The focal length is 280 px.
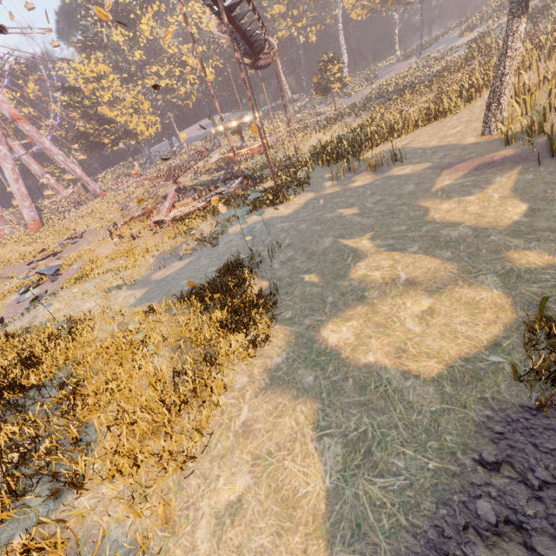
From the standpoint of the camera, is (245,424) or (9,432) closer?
(245,424)

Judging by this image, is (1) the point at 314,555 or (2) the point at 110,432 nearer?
(1) the point at 314,555

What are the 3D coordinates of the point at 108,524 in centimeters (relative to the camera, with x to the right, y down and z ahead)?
(-272, 395, 446)

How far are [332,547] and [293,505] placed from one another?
2.18 ft

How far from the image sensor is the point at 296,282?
8336 mm

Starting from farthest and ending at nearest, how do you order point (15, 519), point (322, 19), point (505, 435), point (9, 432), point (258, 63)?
point (322, 19), point (258, 63), point (9, 432), point (15, 519), point (505, 435)

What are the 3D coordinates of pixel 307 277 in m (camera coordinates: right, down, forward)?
(0.88, -0.01, 8.40)

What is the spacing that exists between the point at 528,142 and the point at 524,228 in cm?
618

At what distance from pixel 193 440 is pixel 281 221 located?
1019 centimetres

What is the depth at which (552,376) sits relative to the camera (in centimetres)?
417

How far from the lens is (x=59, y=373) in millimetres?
7984

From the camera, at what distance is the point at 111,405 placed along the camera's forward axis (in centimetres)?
645

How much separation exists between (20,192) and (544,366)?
192 feet

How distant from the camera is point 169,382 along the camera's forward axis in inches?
236

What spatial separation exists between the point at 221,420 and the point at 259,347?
1.79m

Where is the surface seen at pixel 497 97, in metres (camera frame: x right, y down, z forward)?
(9.44, -7.76, 11.96)

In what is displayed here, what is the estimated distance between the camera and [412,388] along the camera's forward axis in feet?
15.3

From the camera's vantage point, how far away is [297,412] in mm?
4934

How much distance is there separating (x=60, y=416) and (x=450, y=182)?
14.2 m

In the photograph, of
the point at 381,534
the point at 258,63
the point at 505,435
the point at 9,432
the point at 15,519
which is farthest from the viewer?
the point at 258,63

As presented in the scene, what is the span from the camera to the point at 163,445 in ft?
16.0

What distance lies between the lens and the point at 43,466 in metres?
5.64
